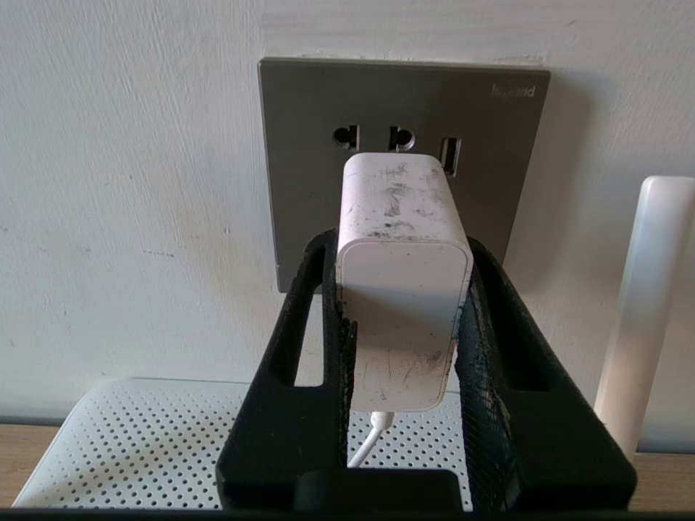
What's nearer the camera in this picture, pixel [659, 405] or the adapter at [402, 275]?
the adapter at [402, 275]
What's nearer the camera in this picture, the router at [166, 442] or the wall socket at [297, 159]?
the wall socket
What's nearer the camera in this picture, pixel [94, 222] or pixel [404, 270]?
pixel [404, 270]
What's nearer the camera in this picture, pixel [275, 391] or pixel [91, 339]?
pixel [275, 391]
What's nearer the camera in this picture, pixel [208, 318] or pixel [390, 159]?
pixel [390, 159]
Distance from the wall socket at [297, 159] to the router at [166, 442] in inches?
approximately 5.8 inches
